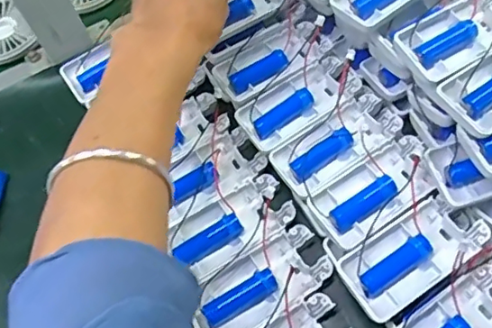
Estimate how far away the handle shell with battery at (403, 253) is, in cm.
34.9
